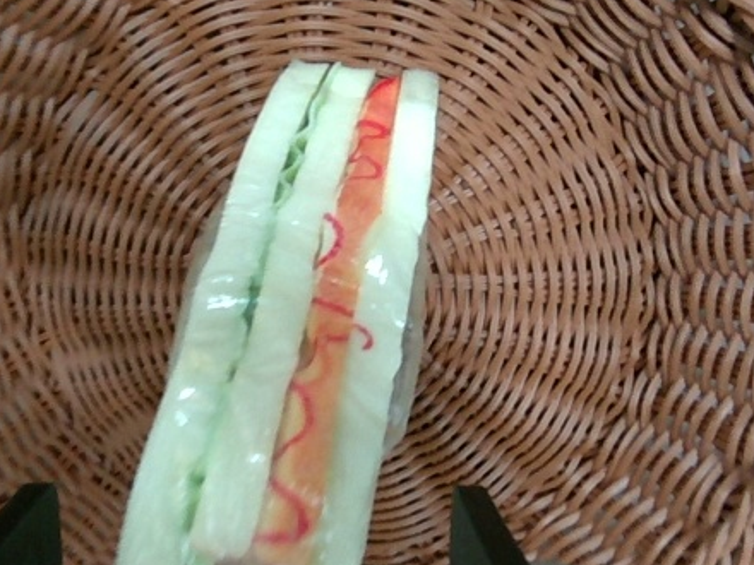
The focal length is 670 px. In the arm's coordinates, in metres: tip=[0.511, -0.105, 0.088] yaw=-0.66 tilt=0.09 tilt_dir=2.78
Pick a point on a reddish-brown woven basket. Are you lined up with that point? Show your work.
Reddish-brown woven basket: at (648, 208)
Where the gripper would land: (260, 497)
Offset right in the picture ≈ 0.119 m
Offset up in the picture ≈ 0.065 m
Picture right, in the arm's axes = (cos(yaw), sin(yaw)) = (cos(-0.66), sin(-0.66)) = (0.790, -0.613)
Picture up, in the arm's axes = (-sin(yaw), cos(yaw)) = (0.613, 0.790)
Move = offset right × picture right + offset up × picture up = 0.119 × (0.790, -0.613) + 0.065 × (0.613, 0.790) = (0.134, -0.022) m
New position = tip + move = (0.511, -0.105) + (0.134, -0.022) = (0.645, -0.127) m
Length of the move = √(0.134² + (-0.022)²) = 0.136 m
Lined up (within 0.02 m)? 0.136 ≥ 0.02, so no
